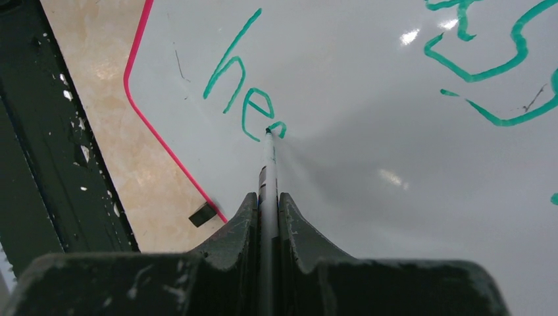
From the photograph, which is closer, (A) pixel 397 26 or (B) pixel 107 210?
(A) pixel 397 26

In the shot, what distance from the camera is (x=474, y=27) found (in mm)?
105

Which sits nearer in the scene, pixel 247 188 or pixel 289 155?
pixel 289 155

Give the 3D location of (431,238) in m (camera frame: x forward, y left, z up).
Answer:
(0.161, -0.087, -0.045)

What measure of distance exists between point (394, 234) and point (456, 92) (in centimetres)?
9.4

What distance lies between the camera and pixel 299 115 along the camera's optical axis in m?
0.17

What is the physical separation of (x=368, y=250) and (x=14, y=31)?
1.267ft

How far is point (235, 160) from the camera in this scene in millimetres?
219

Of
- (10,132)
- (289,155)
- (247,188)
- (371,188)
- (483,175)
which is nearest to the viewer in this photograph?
(483,175)

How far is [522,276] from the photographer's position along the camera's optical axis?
137mm

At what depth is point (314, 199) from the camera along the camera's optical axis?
0.20 meters

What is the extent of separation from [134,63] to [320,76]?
0.17 m

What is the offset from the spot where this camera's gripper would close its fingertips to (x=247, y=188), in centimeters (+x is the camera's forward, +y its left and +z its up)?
(7.7, 2.1, -0.2)

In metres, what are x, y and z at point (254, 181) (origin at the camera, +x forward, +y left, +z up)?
(0.219, 0.019, -0.016)

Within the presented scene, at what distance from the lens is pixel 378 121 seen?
0.14 meters

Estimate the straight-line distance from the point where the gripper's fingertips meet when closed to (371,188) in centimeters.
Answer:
6.2

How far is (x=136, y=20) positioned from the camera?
28.6 cm

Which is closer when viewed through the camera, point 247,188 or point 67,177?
point 247,188

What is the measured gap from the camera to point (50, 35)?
0.932ft

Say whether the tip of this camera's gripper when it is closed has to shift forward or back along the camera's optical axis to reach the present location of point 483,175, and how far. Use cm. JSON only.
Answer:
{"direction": "back", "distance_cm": 2.3}

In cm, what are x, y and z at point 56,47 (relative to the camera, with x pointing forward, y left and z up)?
(28.5, 22.5, 11.4)

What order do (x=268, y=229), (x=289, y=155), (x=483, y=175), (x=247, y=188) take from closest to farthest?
(x=268, y=229)
(x=483, y=175)
(x=289, y=155)
(x=247, y=188)

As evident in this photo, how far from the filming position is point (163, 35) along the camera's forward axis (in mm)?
198

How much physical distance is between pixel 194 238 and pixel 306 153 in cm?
17.4

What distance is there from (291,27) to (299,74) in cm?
2.4

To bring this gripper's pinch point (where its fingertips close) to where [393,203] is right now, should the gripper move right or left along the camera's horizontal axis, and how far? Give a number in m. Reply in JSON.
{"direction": "right", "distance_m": 0.070}

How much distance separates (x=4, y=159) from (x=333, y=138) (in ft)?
1.06
